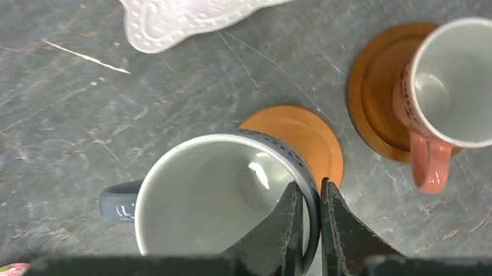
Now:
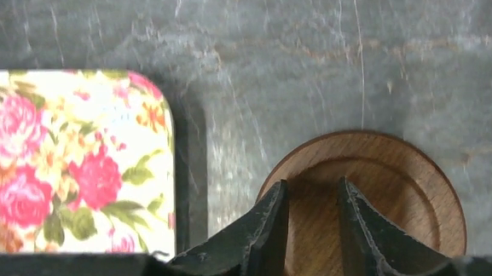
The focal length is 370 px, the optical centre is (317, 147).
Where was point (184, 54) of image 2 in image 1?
[45, 236]
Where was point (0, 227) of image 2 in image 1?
out of view
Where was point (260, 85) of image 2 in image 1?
[95, 236]
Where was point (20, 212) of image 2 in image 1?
out of view
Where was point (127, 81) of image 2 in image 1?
[14, 268]
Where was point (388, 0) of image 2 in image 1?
[145, 168]
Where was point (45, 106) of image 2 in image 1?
out of view
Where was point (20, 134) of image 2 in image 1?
out of view
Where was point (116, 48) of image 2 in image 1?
[2, 248]
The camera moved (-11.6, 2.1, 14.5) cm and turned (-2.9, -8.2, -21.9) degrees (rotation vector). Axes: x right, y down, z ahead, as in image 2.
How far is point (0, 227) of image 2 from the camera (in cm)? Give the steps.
Same point in image 1: out of view, so can't triangulate
Depth: about 17.6 cm
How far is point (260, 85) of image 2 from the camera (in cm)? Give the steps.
Same point in image 1: (95, 236)
Lens distortion: small
Corrected for the turn = (95, 236) rotated by (2.9, 8.2, 21.9) degrees = (150, 139)
Disparity in x = 150 - 260 = -110 px
Pixels from centre = 150 - 317 = -167 px
Depth = (focal length * move right - pixels from centre * move ahead) / disparity = (370 * (-11.6) - (-167) * 14.5) / (-110) = (-4292 - (-2421.5)) / (-110) = -1870.5 / (-110) = 17.0 cm
